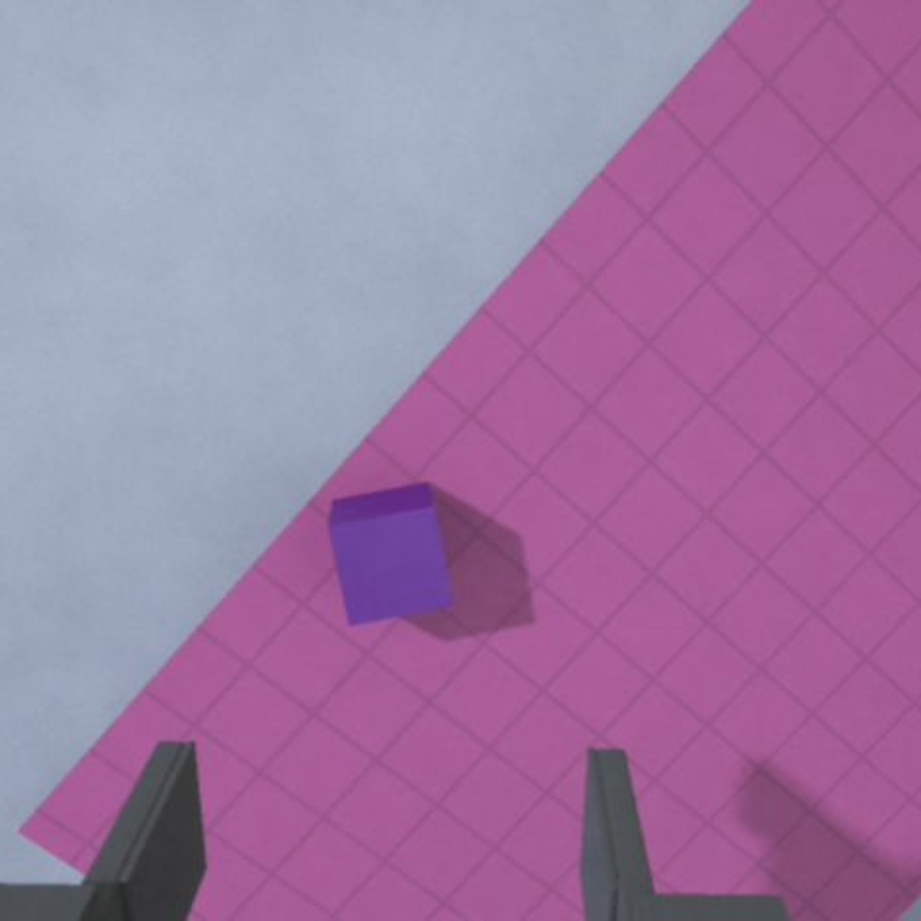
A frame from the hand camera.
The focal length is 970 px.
Operator: Compute the x-y correction (gripper frame, no approach) needed to point the gripper at the point at 889,167. [metres] No need to be exact. Leave out the unit. Use signs: + is right and down.
Robot: +0.10, -0.07
Operator: how far to the block seen at 388,553 from the fingertips
[metres] No need to be exact. Leave out the unit.
Robot: 0.10
Operator: Project the fingertip-to-point at 854,687 vector onto the approach axis: how long is it? [metres] No need to be exact. Leave out the unit.
Robot: 0.13
Operator: how much to nudge the hand left or right for the point at 854,687
[metres] No need to be exact. Leave out the unit. Positive means right.
Robot: +0.11
Operator: how far ahead of the gripper tips is the point at 889,167 along its axis
[metres] No need to be exact. Leave out the unit.
Robot: 0.14
